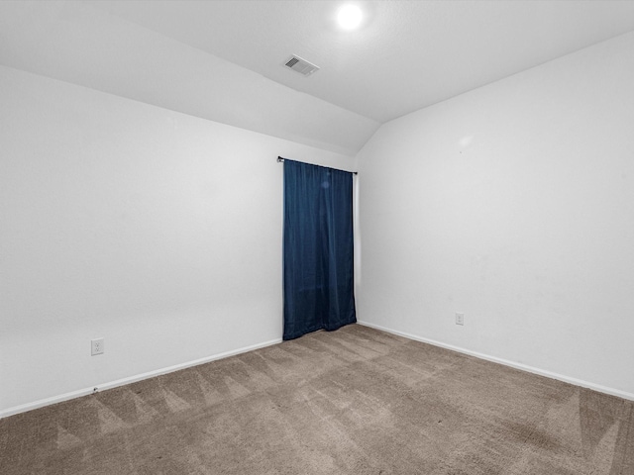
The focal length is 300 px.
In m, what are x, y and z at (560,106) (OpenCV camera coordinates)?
(1.99, -1.07, 2.42)

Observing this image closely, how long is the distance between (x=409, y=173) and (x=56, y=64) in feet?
10.8

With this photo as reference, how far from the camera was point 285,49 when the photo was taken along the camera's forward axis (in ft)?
7.48

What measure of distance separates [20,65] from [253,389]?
2.82m

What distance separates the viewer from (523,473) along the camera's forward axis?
1.44 metres

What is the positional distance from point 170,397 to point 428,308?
2602mm

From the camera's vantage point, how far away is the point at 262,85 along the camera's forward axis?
2.73 m

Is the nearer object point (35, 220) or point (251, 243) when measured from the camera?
point (35, 220)

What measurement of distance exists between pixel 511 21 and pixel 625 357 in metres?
2.51

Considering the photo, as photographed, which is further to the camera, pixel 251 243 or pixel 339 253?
pixel 339 253

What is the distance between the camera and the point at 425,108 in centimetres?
333

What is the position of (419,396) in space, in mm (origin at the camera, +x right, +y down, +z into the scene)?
(752, 1167, 2166)

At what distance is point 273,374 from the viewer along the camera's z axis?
2.55 m

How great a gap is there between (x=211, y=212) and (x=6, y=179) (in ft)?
4.60

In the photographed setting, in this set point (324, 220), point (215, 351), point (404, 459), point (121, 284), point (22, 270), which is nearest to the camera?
point (404, 459)

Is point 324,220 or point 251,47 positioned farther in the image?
point 324,220

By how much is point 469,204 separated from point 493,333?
127cm

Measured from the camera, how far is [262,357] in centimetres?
292

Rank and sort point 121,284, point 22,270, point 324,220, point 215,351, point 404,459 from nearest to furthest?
point 404,459
point 22,270
point 121,284
point 215,351
point 324,220

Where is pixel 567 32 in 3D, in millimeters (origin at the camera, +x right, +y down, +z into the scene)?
(1793, -1473, 2115)

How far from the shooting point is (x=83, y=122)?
2.25 m

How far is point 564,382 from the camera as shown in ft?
7.68

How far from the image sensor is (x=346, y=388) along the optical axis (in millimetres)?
2301
